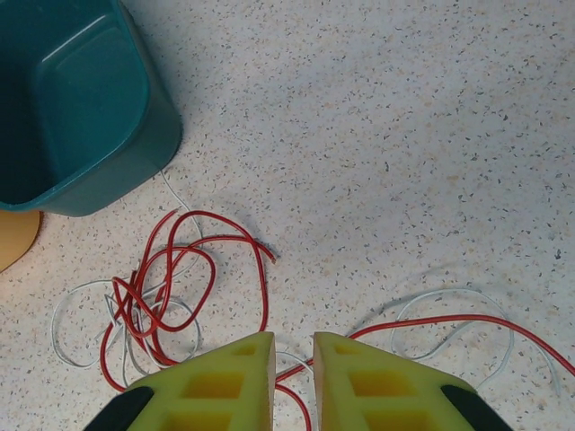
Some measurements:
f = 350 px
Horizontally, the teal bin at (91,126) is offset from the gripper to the left.
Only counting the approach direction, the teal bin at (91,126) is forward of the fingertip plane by 11 in.
